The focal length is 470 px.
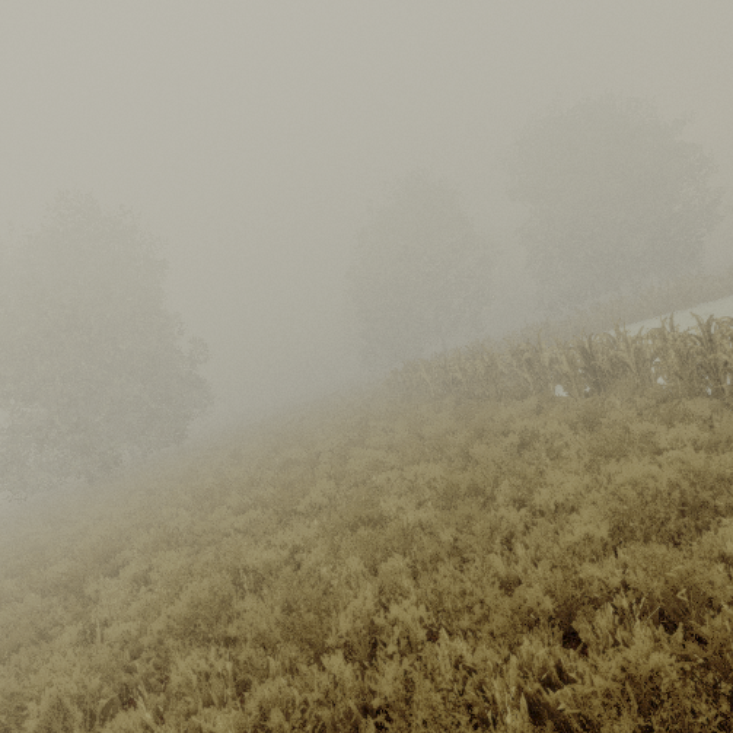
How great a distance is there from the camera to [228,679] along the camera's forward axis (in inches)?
182

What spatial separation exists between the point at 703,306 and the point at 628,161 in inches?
612

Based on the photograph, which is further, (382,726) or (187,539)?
(187,539)

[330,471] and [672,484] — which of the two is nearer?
[672,484]

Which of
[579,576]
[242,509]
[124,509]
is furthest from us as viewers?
[124,509]

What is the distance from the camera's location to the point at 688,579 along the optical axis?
151 inches

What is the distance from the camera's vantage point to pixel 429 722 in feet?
11.2

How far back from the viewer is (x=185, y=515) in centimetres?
1158

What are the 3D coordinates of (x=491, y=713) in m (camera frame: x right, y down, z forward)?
(0.87, 2.44, 3.42)

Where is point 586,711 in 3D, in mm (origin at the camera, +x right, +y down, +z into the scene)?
(1351, 2133, 3041)

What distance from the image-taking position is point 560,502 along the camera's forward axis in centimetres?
604

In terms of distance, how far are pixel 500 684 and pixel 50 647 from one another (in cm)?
561

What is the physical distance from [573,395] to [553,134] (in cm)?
3461

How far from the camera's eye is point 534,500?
6.26 metres

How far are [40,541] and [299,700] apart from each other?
45.4 ft

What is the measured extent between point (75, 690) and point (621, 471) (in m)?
6.91

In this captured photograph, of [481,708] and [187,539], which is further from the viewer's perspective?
[187,539]

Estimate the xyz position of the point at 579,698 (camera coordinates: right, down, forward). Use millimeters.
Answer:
(1392, 2188, 3237)

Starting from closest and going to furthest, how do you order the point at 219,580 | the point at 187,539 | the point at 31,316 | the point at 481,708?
the point at 481,708 < the point at 219,580 < the point at 187,539 < the point at 31,316

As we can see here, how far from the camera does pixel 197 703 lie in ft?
14.8
